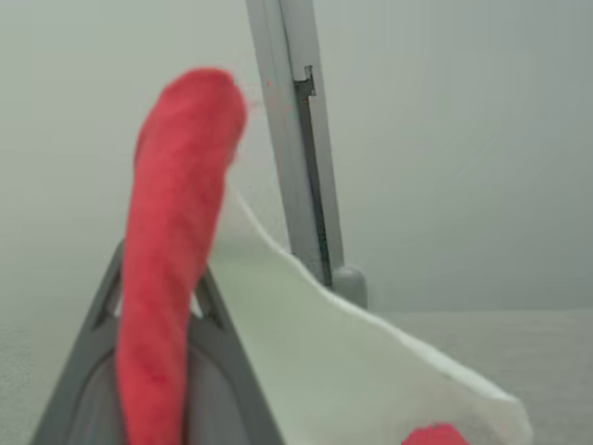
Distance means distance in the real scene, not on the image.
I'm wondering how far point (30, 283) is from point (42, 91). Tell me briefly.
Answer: ~32.7 centimeters
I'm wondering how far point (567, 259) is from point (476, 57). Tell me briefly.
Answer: ~25.0 centimeters
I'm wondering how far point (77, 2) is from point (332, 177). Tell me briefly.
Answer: ~36.4 centimeters
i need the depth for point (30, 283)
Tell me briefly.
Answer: Roughly 75.6 centimeters.
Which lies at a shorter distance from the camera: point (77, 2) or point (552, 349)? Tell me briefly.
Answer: Closer: point (552, 349)
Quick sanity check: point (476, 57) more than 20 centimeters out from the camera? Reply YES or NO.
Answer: YES
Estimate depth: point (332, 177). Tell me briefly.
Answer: Around 62.7 centimeters.
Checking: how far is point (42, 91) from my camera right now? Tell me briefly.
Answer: 60.8 centimeters from the camera.
